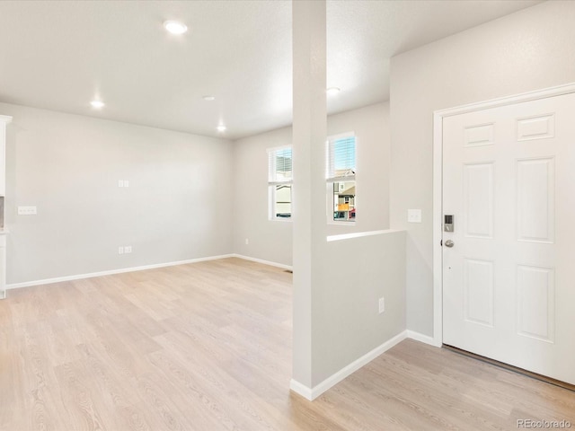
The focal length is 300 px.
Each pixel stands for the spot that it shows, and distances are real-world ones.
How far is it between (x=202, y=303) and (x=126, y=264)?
251 centimetres

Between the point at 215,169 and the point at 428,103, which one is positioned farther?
the point at 215,169

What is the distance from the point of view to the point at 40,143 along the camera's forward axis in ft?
15.3

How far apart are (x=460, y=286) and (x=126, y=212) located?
17.5 feet

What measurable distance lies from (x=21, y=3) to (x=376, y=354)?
379 cm

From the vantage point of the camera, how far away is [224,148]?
6.91m

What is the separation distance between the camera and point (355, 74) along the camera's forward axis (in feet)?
11.1

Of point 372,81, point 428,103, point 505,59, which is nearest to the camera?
point 505,59

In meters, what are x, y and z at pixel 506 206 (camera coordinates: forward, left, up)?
(2.34, -1.68, 0.07)

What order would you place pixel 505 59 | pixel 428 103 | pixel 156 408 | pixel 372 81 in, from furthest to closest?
pixel 372 81 → pixel 428 103 → pixel 505 59 → pixel 156 408

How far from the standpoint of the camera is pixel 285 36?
8.63 ft

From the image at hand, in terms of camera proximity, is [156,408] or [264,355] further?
[264,355]

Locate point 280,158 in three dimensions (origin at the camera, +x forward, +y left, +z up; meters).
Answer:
(6.10, 0.13, 1.14)

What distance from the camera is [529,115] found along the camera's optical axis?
7.30ft

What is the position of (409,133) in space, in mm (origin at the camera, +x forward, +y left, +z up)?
(2873, -1147, 774)

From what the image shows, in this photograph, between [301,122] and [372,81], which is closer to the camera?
[301,122]

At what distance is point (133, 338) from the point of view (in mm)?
2859

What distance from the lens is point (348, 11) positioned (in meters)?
2.27

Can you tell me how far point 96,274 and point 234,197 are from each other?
3.11 meters

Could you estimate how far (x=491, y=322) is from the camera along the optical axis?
95.4 inches

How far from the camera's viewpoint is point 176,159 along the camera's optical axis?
6148 mm

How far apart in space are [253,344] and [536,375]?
219 cm

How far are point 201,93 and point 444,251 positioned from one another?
135 inches
